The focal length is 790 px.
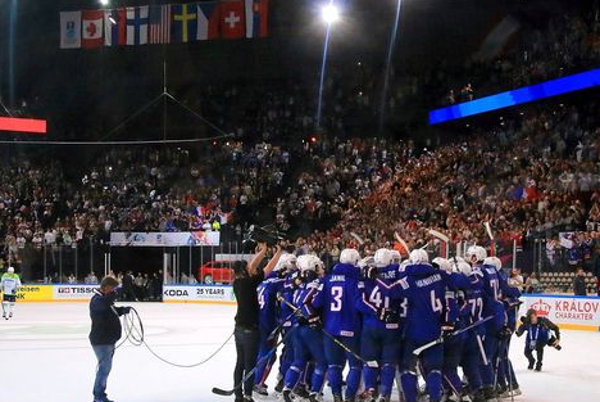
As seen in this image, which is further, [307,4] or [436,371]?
[307,4]

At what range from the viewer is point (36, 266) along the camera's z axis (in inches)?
1180

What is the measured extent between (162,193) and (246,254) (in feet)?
25.4

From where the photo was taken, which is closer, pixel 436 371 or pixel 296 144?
pixel 436 371

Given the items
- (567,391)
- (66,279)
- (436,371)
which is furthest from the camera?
(66,279)

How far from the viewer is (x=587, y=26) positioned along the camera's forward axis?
28.2 m

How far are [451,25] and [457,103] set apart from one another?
167 inches

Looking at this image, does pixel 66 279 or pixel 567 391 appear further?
pixel 66 279

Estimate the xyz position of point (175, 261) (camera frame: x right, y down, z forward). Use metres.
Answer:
(-4.87, 2.35, 30.48)

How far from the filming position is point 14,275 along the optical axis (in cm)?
2222

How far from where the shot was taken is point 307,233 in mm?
30477

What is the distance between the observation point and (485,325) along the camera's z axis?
364 inches

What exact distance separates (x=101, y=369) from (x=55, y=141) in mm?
29666

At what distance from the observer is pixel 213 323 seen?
2094 cm

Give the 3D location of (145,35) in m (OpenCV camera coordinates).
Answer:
(-6.78, -7.26, 34.42)

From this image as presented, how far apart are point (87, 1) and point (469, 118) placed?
17753mm

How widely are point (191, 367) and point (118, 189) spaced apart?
23.6 meters

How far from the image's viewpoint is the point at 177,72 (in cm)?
3747

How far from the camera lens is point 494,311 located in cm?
929

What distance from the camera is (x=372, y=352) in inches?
324

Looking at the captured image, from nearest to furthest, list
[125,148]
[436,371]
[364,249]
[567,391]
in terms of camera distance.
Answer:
1. [436,371]
2. [567,391]
3. [364,249]
4. [125,148]

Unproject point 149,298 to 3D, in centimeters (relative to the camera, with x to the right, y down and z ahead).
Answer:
(-589, 382, 3056)

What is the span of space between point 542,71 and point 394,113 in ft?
23.7
